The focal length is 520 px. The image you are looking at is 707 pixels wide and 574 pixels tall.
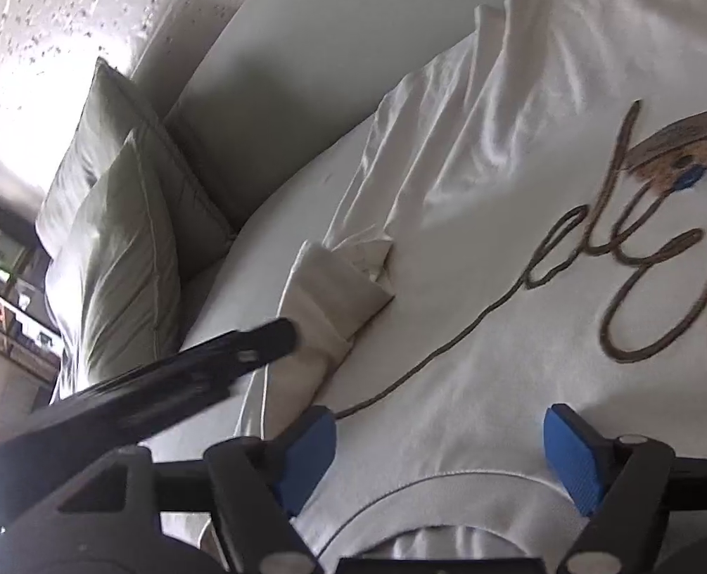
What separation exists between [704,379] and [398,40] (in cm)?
60.3

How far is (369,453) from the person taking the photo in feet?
0.925

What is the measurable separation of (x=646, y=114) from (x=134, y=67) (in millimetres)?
1101

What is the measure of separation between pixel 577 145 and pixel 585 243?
79 mm

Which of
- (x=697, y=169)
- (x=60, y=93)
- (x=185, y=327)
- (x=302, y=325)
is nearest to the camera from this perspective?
(x=697, y=169)

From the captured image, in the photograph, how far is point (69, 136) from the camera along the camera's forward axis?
129.6 cm

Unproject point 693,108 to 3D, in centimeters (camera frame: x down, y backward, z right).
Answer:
(-9.3, -21.4, 16.8)

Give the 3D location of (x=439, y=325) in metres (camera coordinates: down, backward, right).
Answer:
(0.022, -0.293, 0.048)

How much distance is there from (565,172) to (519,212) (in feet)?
0.116

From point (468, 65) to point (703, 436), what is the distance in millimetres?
440

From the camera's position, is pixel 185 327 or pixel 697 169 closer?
pixel 697 169

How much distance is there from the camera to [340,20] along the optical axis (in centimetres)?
65.8

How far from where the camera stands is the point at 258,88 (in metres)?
0.805

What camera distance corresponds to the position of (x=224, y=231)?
0.972 metres

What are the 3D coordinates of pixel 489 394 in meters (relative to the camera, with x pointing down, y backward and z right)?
(0.049, -0.230, 0.061)

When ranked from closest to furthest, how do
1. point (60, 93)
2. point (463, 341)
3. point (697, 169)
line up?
1. point (697, 169)
2. point (463, 341)
3. point (60, 93)

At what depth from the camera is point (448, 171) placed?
15.01 inches

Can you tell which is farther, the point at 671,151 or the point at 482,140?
the point at 482,140

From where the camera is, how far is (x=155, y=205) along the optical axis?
873 mm

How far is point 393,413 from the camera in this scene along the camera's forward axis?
0.930 feet

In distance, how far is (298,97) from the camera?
2.526 ft

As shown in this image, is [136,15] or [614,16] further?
[136,15]

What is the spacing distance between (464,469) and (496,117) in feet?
0.875
